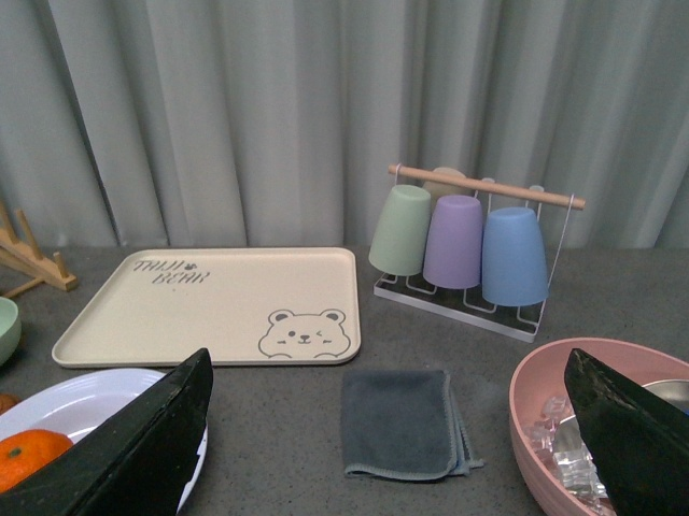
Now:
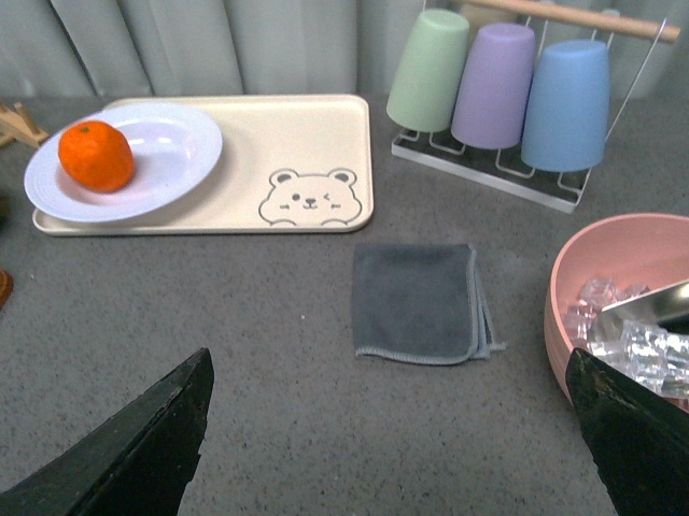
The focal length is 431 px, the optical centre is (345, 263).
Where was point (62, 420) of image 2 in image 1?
hidden
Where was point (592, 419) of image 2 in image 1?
on the gripper
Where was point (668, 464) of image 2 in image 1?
on the gripper
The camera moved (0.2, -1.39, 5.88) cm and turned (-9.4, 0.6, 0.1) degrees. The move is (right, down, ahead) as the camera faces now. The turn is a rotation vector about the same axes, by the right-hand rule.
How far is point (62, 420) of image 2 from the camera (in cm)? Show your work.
Same point in image 1: hidden, so can't triangulate
Depth: about 34.8 cm
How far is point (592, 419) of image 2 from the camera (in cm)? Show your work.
Same point in image 1: it moves with the camera, so can't triangulate
Depth: about 8.7 cm
